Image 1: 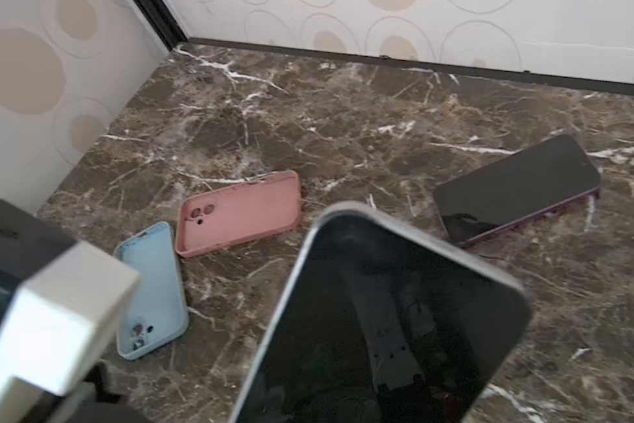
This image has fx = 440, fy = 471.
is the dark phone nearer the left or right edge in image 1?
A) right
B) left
A
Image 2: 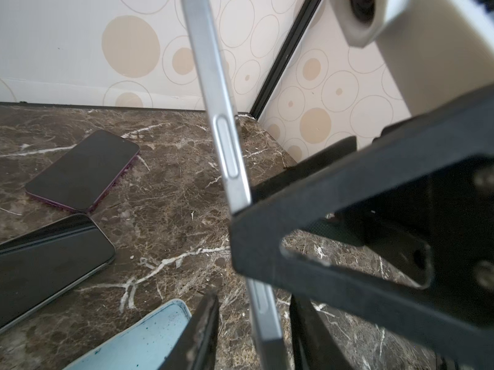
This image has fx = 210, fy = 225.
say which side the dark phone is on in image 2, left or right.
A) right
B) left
B
